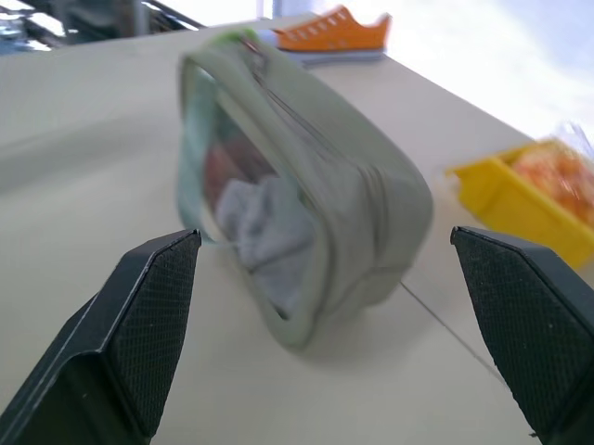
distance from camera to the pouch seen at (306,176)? 20.1 cm
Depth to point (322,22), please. 61.2 cm
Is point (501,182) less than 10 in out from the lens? no
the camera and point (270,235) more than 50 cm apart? no
